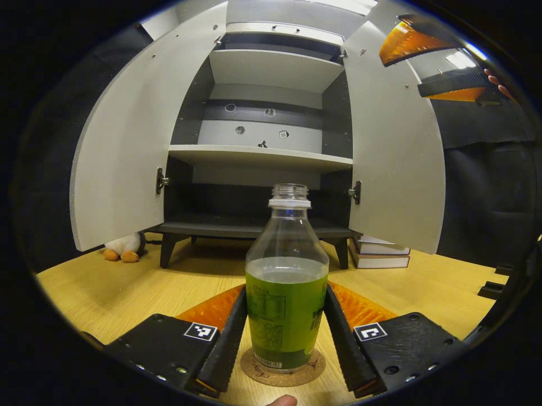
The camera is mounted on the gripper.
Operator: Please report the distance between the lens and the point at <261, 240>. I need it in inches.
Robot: 4.6
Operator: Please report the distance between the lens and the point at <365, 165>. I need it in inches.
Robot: 13.7
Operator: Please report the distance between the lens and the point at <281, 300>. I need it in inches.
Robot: 3.7
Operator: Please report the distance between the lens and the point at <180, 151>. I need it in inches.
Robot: 13.6
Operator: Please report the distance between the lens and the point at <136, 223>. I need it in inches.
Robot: 9.5
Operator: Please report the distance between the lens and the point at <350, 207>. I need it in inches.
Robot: 15.8
